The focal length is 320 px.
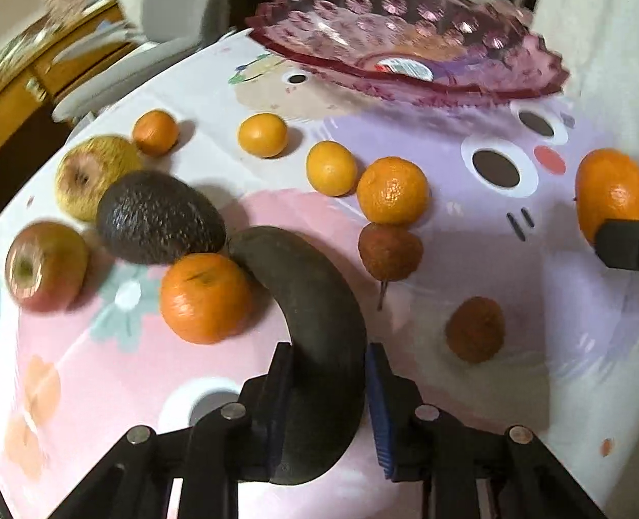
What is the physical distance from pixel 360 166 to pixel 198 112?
0.16m

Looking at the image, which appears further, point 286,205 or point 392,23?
point 392,23

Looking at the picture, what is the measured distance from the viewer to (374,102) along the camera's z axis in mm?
238

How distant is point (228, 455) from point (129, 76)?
432mm

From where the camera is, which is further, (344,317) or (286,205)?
(286,205)

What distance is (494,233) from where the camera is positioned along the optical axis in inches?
6.93

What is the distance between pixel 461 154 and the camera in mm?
207

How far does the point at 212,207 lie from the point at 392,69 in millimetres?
221

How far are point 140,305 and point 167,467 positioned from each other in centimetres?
13.1

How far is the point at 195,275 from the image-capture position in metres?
0.14

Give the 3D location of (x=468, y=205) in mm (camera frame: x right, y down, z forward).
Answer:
(96, -36, 186)

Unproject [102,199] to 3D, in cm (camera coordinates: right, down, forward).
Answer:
(-12.3, -3.6, 14.6)

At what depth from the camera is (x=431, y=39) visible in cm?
27.2

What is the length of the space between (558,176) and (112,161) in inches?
13.10

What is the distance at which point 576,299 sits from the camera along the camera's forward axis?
0.497 feet

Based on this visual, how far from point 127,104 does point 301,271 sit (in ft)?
1.04

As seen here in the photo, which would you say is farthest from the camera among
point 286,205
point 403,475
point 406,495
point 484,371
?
point 286,205

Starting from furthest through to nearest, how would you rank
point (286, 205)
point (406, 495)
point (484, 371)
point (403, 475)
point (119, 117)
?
1. point (119, 117)
2. point (286, 205)
3. point (484, 371)
4. point (406, 495)
5. point (403, 475)

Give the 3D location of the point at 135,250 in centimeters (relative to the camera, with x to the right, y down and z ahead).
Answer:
(-9.7, -0.6, 14.6)

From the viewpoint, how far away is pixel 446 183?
0.20m

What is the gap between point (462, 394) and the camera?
0.447 feet

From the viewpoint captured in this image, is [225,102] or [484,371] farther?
[225,102]

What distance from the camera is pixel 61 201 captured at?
16.1cm
